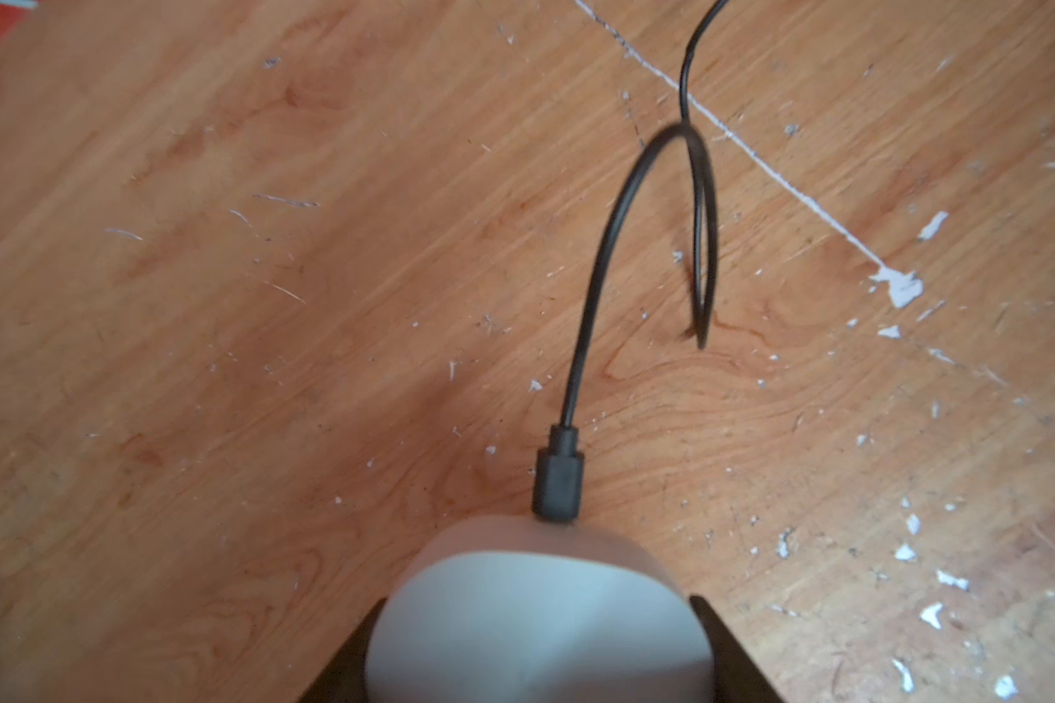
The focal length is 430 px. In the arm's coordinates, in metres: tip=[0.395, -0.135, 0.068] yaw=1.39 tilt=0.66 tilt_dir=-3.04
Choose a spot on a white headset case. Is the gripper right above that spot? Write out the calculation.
White headset case: pixel (537, 670)
Spot straight below the gripper: (540, 619)
Error right in the image ≈ 0.005 m
Error up in the image ≈ 0.002 m
Image right, in the arm's axes = (cos(yaw), sin(yaw)) = (cos(1.39), sin(1.39)) = (0.180, 0.984)
Image up, in the arm's axes = (-sin(yaw), cos(yaw)) = (-0.984, 0.180)
Move = error right * image right + error up * image up = 0.005 * (0.180, 0.984) + 0.002 * (-0.984, 0.180) = (-0.001, 0.005) m
Target = tip + move = (0.395, -0.135) + (-0.001, 0.005) = (0.394, -0.130) m
Distance to move = sqrt((-0.001)^2 + 0.005^2) = 0.005 m
Lined up (within 0.02 m)? 0.005 < 0.02, so yes
